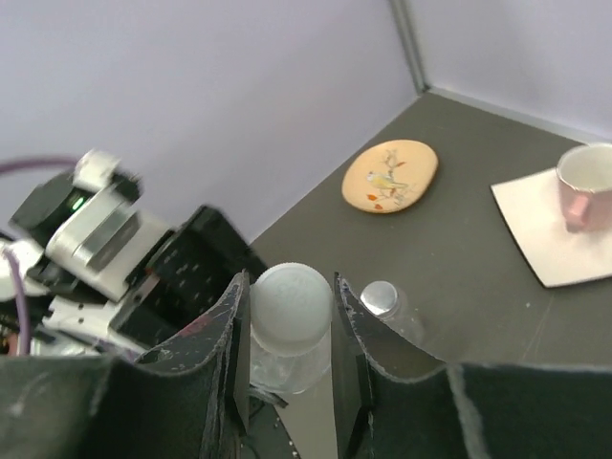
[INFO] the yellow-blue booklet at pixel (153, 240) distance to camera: Not in frame.
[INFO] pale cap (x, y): (380, 298)
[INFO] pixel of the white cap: (293, 311)
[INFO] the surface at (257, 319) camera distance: 110 mm.
